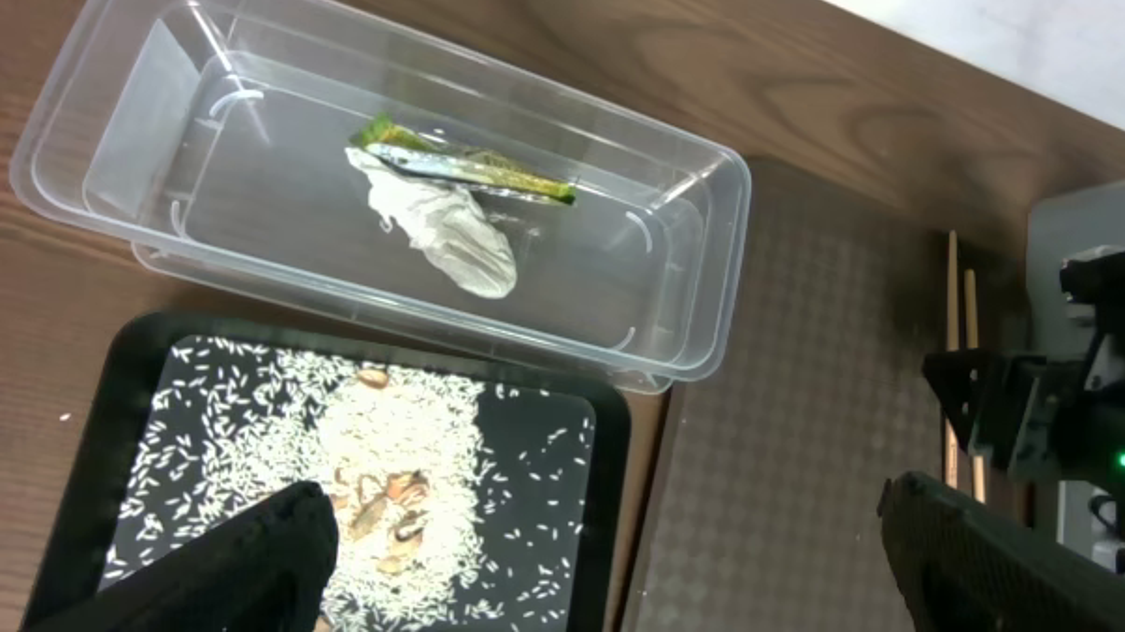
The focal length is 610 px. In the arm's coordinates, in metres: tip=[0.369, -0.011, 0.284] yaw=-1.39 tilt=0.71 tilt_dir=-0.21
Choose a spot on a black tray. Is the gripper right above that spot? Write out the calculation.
Black tray: pixel (114, 447)
Going straight down, the gripper lands at: (449, 439)
Offset right in the picture ≈ -0.169 m
Offset up in the picture ≈ -0.006 m
Picture right, in the arm's axes = (cos(yaw), sin(yaw)) = (cos(-1.39), sin(-1.39)) = (0.180, -0.984)
Picture up, in the arm's axes = (-sin(yaw), cos(yaw)) = (0.984, 0.180)
Move = offset right · picture right + offset up · picture up = -0.169 · (0.180, -0.984) + (-0.006) · (0.984, 0.180) = (-0.036, 0.165) m
New position = tip + move = (0.369, -0.011) + (-0.036, 0.165) = (0.333, 0.154) m
Distance to move = √((-0.036)² + 0.165²) = 0.169 m
Lined up (within 0.02 m)? 0.169 ≥ 0.02, so no
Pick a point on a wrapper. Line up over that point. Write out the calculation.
Wrapper: pixel (468, 171)
Going straight down, the gripper lands at: (449, 439)
Offset right in the picture ≈ -0.002 m
Offset up in the picture ≈ 0.153 m
Picture right, in the arm's axes = (cos(yaw), sin(yaw)) = (cos(-1.39), sin(-1.39)) = (0.180, -0.984)
Picture up, in the arm's axes = (-sin(yaw), cos(yaw)) = (0.984, 0.180)
Move = offset right · picture right + offset up · picture up = -0.002 · (0.180, -0.984) + 0.153 · (0.984, 0.180) = (0.150, 0.030) m
New position = tip + move = (0.369, -0.011) + (0.150, 0.030) = (0.519, 0.019) m
Distance to move = √(0.150² + 0.030²) = 0.153 m
Lined up before the move (within 0.02 m)? 0.153 ≥ 0.02, so no
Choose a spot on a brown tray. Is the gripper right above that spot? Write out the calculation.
Brown tray: pixel (804, 389)
Going straight down, the gripper lands at: (449, 439)
Offset right in the picture ≈ 0.249 m
Offset up in the picture ≈ 0.035 m
Picture right, in the arm's axes = (cos(yaw), sin(yaw)) = (cos(-1.39), sin(-1.39)) = (0.180, -0.984)
Picture up, in the arm's axes = (-sin(yaw), cos(yaw)) = (0.984, 0.180)
Move = offset right · picture right + offset up · picture up = 0.249 · (0.180, -0.984) + 0.035 · (0.984, 0.180) = (0.079, -0.239) m
New position = tip + move = (0.369, -0.011) + (0.079, -0.239) = (0.448, -0.250) m
Distance to move = √(0.079² + (-0.239)²) = 0.252 m
Lined up (within 0.02 m)? 0.252 ≥ 0.02, so no
